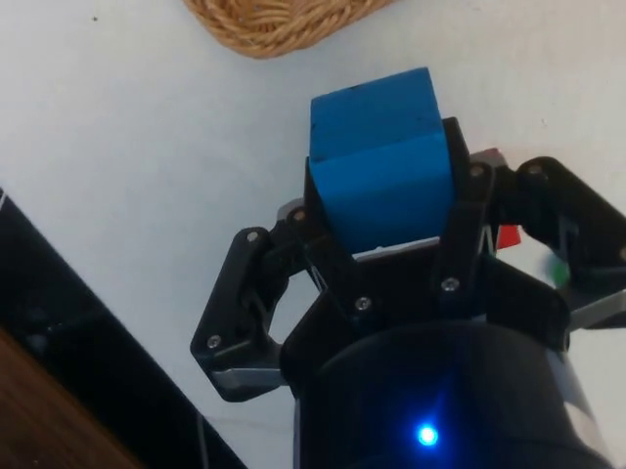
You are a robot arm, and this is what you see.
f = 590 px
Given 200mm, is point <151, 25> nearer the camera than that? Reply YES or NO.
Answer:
NO
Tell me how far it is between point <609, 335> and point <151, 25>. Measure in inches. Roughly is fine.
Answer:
Approximately 17in
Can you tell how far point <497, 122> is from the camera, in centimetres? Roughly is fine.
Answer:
Approximately 39cm
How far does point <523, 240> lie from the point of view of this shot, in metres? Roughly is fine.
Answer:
Approximately 0.45m
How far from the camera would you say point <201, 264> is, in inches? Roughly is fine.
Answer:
Approximately 21in
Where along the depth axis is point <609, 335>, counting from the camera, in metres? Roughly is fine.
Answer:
Approximately 0.51m
